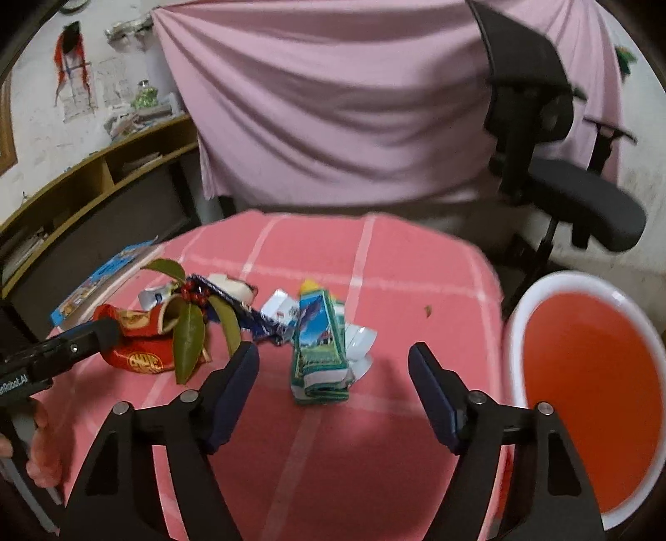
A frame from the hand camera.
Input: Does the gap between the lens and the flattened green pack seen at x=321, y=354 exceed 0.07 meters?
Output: Yes
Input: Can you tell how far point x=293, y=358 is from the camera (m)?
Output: 0.148 meters
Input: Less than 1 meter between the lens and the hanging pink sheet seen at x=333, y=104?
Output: Yes
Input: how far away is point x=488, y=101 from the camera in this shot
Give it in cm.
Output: 56.6 centimeters
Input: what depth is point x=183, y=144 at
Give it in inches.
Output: 33.2 inches
